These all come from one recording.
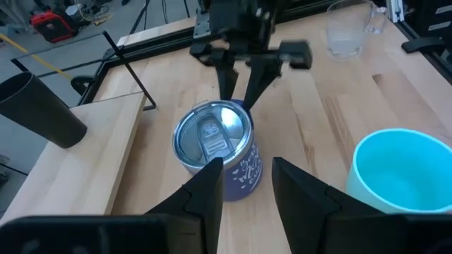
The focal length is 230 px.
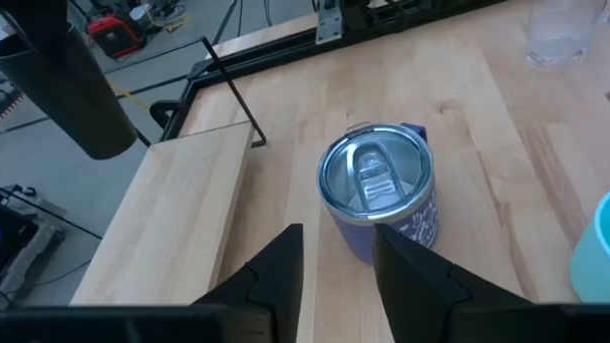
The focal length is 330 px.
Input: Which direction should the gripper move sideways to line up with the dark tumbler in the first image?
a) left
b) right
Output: a)
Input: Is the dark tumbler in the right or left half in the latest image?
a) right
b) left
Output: b)
